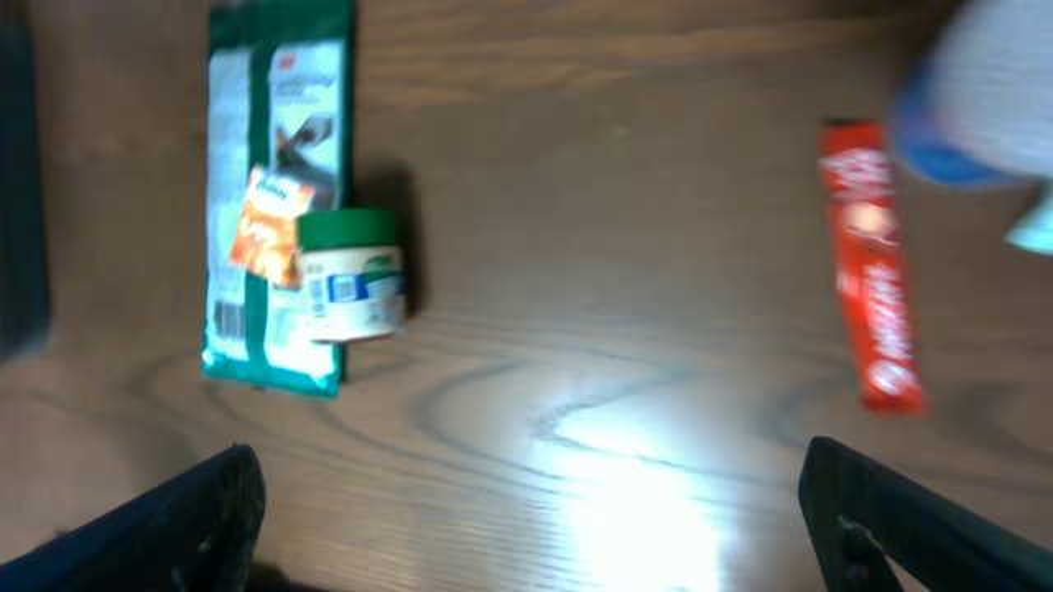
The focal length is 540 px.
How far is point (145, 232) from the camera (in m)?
0.473
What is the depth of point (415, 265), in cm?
38.4
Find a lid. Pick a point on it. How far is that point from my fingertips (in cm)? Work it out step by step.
Where the fingertips would meet: pixel (520, 489), depth ≈ 9.5 cm
Lid: pixel (359, 227), depth ≈ 33.5 cm
Forward = object depth − fingertip depth = 33.5 − 9.5 = 24.0 cm
Right of the fingertips ≈ -10.2 cm
Down from the fingertips ≈ -7.6 cm
Distance = √(forward² + right² + down²) = √(24.0² + (-10.2)² + (-7.6)²) = 27.2 cm
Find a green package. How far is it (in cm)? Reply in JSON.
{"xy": [283, 43], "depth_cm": 39.2}
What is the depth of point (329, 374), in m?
0.404
